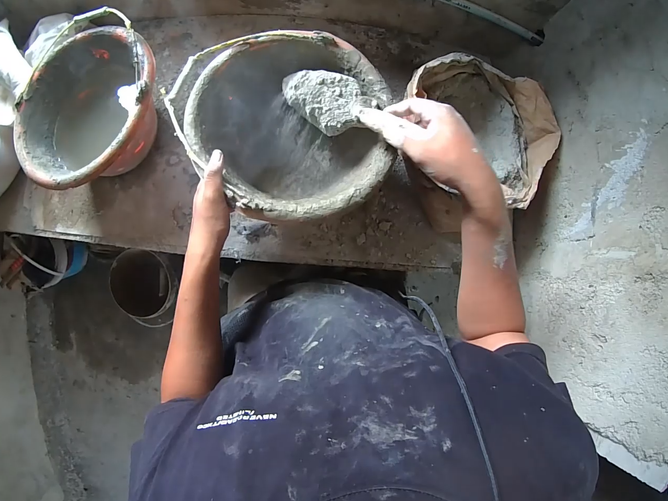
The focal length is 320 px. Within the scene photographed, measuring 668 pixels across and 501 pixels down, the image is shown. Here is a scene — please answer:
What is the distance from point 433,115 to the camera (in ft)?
1.04

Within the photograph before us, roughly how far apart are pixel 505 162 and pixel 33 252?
1.60 m

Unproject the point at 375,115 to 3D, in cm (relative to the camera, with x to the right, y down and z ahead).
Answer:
(5.5, -16.6, 37.4)

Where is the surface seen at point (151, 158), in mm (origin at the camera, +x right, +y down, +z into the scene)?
(-357, -182, 544)

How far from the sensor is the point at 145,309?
1.17 meters

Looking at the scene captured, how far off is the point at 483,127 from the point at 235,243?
54.0cm

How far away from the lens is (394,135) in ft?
1.15

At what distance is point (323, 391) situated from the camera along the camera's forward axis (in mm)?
274

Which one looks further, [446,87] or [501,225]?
[446,87]

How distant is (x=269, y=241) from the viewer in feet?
1.91

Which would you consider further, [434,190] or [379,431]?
[434,190]

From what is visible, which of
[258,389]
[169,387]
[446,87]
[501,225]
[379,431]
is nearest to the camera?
[379,431]

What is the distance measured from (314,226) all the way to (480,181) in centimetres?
34.9

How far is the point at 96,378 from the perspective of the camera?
4.004 ft

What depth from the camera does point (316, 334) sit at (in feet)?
1.21

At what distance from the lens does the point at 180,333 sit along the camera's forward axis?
15.28 inches

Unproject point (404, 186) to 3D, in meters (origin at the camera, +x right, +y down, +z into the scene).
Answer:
(0.141, -0.123, 0.616)

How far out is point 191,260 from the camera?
389 mm

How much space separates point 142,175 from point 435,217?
0.57m

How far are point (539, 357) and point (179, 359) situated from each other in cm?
45.6

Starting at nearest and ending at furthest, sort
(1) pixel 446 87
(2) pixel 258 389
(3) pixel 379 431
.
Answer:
(3) pixel 379 431 < (2) pixel 258 389 < (1) pixel 446 87

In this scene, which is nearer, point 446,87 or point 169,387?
point 169,387

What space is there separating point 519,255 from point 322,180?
47.2cm
